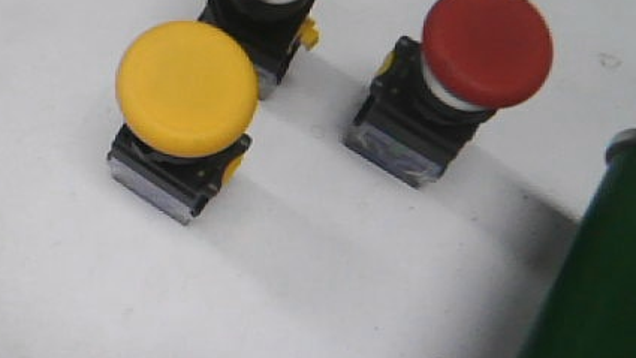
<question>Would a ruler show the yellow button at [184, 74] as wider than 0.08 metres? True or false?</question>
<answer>false</answer>
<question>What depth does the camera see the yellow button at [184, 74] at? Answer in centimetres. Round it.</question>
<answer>19</answer>
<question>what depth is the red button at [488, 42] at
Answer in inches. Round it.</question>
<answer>8</answer>
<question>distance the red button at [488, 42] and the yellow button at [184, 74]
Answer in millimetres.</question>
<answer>87</answer>
